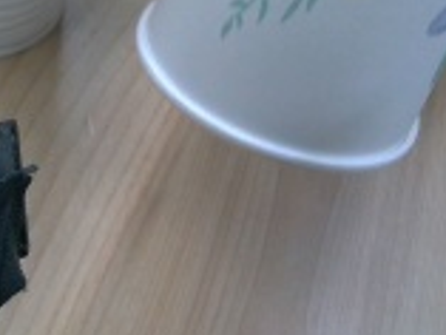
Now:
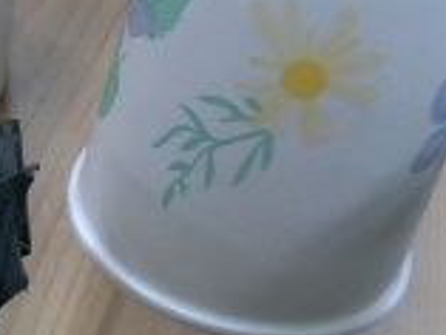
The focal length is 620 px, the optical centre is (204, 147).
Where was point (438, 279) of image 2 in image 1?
out of view
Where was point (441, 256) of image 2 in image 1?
out of view
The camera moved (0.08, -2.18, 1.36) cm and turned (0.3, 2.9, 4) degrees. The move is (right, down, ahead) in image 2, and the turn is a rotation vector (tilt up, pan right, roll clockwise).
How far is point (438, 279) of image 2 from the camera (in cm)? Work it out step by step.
In image 1: out of view, so can't triangulate
Estimated depth ≈ 22.9 cm
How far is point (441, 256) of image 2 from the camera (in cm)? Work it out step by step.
In image 1: out of view, so can't triangulate
Estimated depth ≈ 23.5 cm
